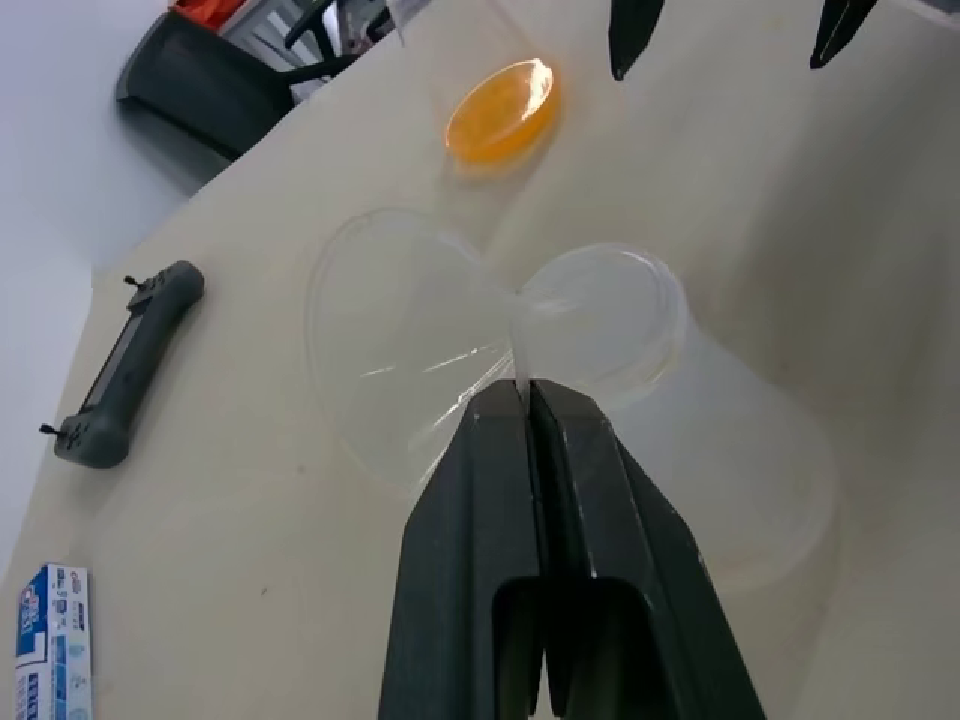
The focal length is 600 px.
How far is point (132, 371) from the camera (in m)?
0.58
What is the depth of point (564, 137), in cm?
41.0
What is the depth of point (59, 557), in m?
0.54
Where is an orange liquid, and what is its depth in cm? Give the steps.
Position in the image: (507, 111)
Endpoints: (460, 159), (551, 68)
Apparent size = √((551 − 460)² + (159 − 68)²) = 129 px
Actual size ≈ 9.8 cm
Depth = focal length × actual size ÷ apparent size = 600 × 9.8 ÷ 129 = 45.6 cm
